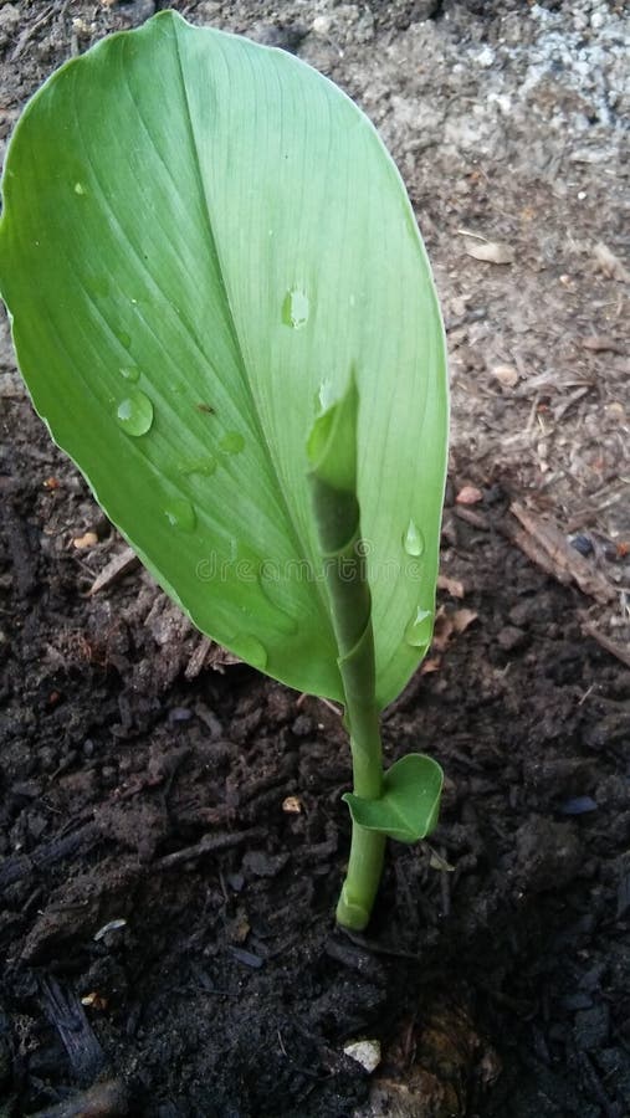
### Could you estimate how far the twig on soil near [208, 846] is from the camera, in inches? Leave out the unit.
11.7

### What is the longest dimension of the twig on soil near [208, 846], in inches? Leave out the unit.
0.9

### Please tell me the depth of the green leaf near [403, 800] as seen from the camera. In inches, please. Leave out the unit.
10.0

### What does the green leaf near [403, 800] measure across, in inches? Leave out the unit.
0.5

